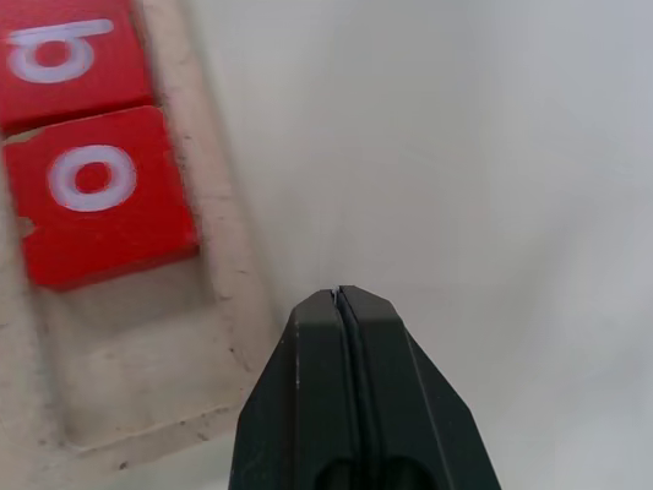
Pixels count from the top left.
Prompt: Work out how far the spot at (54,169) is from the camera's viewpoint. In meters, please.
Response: Around 0.094 meters.

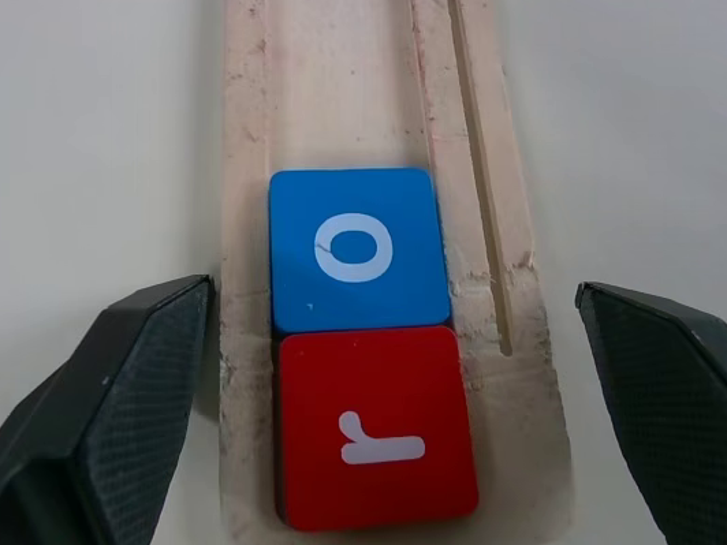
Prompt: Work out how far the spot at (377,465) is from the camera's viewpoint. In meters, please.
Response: Around 0.085 meters.

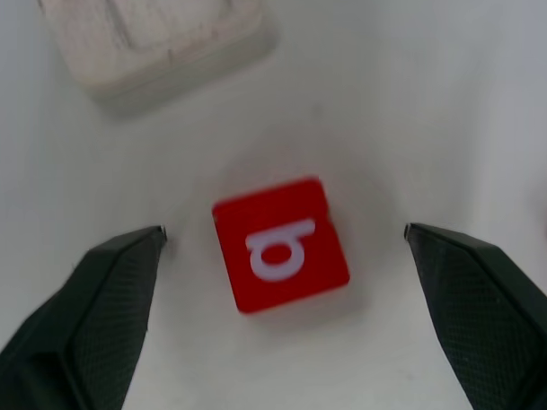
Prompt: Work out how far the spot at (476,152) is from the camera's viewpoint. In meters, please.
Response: Around 0.110 meters.

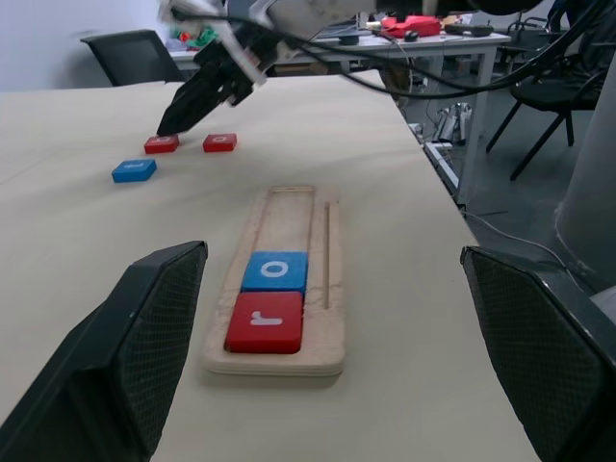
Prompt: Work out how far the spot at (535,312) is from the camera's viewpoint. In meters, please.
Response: Around 0.071 meters.

